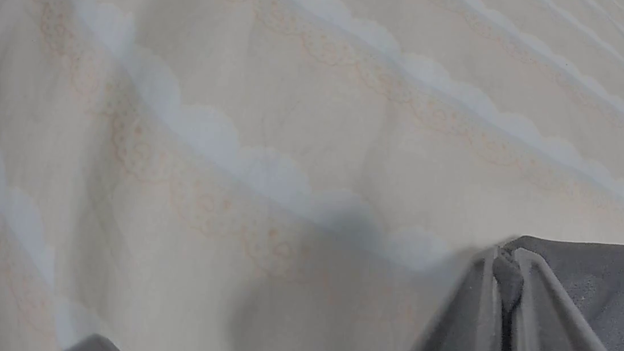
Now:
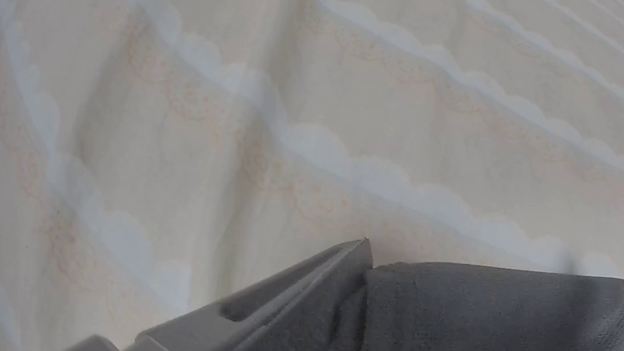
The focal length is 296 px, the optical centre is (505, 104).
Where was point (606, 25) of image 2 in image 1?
[611, 76]
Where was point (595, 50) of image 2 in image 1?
[597, 126]
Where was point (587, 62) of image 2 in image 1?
[587, 152]
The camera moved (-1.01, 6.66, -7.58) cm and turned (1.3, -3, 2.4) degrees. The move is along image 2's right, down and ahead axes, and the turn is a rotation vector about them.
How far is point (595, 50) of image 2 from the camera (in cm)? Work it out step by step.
In image 1: (597, 126)
Lens distortion: small
With the camera's turn undone = (597, 126) rotated by (-1.3, 3, -2.4) degrees = (615, 129)
Disparity in y = 129 − 50 = 79 px
Pixels from centre = 129 − 104 = 25 px
Depth = (focal length × move down − pixels from centre × move ahead) / disparity = (296 × 6.66 − 25 × (-7.58)) / 79 = (1971.36 − (-189.5)) / 79 = 2160.86 / 79 = 27.4 cm
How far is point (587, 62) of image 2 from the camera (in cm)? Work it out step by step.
In image 1: (587, 152)
Lens distortion: small
With the camera's turn undone = (587, 152) rotated by (-1.3, 3, -2.4) degrees = (606, 156)
Disparity in y = 156 − 62 = 94 px
Pixels from centre = 156 − 104 = 52 px
Depth = (focal length × move down − pixels from centre × move ahead) / disparity = (296 × 6.66 − 52 × (-7.58)) / 94 = (1971.36 − (-394.16)) / 94 = 2365.52 / 94 = 25.2 cm
